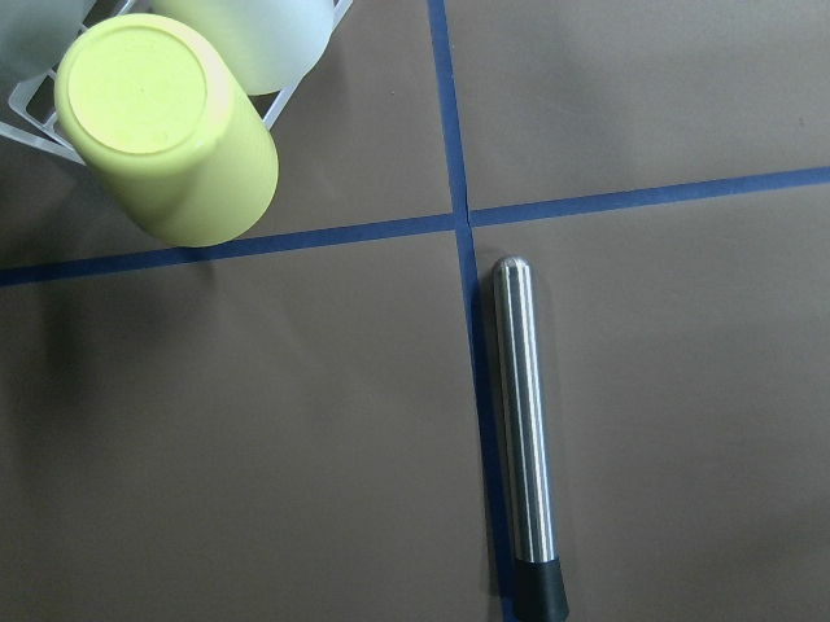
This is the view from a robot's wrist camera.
The cup at pixel <153, 110>: how long?
(A) 9.6 cm
(B) 41.1 cm
(C) 19.8 cm
(D) 4.6 cm
(A) 9.6 cm
What would you say the width of the cup at pixel <153, 110> is?
(A) 2.7 cm
(B) 5.8 cm
(C) 1.3 cm
(D) 12.3 cm
(B) 5.8 cm
